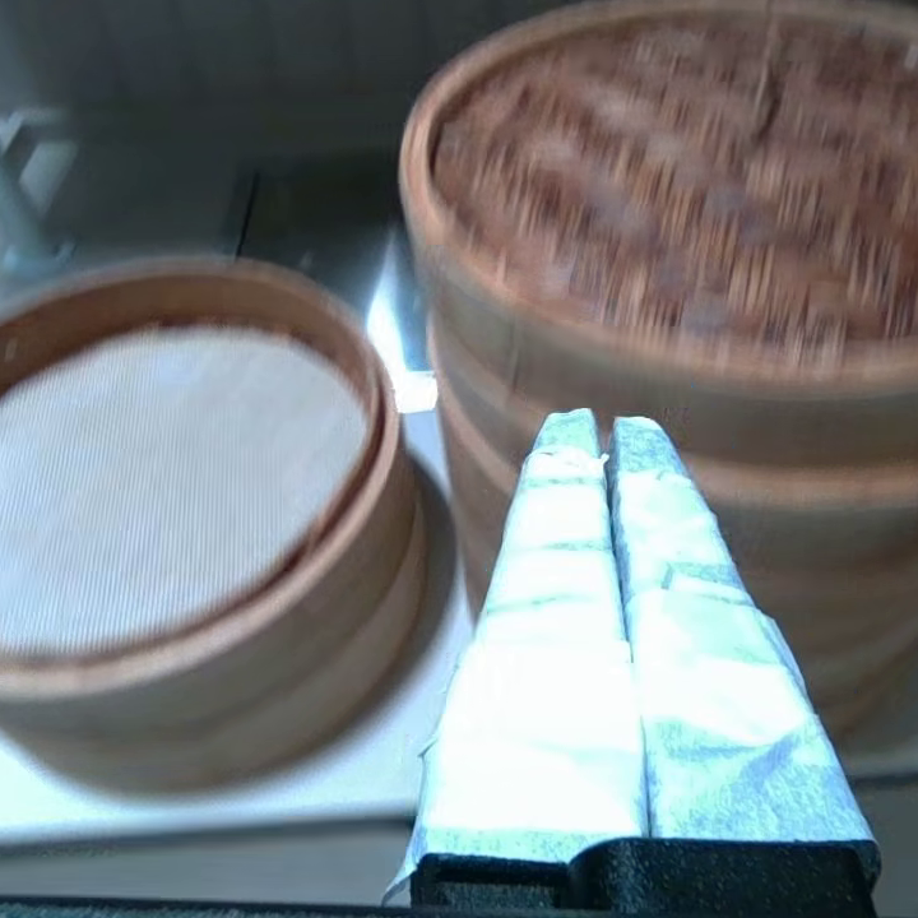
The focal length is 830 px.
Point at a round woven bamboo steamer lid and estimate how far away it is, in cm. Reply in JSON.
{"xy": [179, 703], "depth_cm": 36.6}
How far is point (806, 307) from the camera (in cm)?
25.1
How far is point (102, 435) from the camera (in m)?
0.475
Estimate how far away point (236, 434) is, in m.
0.470
